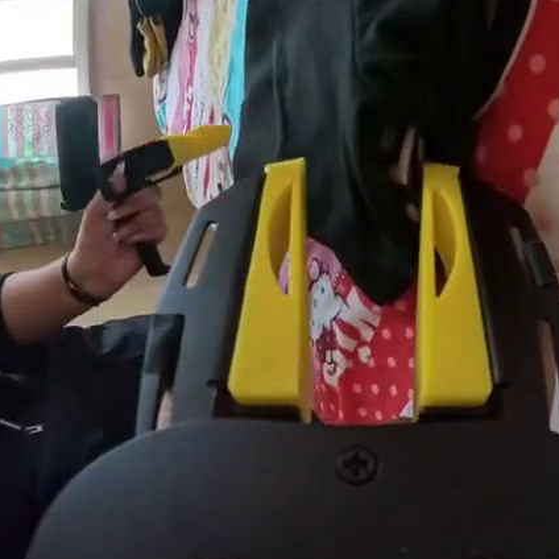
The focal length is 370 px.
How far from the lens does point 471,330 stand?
0.07m

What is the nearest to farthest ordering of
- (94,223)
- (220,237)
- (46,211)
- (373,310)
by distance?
(220,237)
(373,310)
(94,223)
(46,211)

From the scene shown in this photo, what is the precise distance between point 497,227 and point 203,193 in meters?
0.52

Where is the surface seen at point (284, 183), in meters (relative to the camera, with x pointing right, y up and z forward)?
(0.001, 0.027, 0.103)

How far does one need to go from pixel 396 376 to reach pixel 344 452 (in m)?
0.16

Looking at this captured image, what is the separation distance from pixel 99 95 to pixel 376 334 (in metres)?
1.39

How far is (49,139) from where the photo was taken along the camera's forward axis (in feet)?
3.81

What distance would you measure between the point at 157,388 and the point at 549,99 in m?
0.14

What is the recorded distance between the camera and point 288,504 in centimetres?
5.0

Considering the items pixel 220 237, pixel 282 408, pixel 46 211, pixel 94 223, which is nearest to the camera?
pixel 282 408

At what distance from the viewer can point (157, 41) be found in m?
0.66

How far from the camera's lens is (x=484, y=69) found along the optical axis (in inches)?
3.99

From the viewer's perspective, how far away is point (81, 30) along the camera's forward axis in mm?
1076

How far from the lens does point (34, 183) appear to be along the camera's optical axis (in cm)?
116.6

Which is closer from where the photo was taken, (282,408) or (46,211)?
(282,408)

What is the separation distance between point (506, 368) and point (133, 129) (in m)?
1.47

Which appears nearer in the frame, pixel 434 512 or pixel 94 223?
pixel 434 512

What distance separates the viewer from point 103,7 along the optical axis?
1.01 m

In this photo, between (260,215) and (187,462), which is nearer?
(187,462)

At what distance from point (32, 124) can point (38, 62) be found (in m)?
0.31

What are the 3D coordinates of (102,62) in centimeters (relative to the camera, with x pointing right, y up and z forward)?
(-68.3, 72.2, 112.3)

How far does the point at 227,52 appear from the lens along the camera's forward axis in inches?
13.75

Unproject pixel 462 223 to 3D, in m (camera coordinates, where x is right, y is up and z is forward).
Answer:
(0.046, 0.013, 0.084)
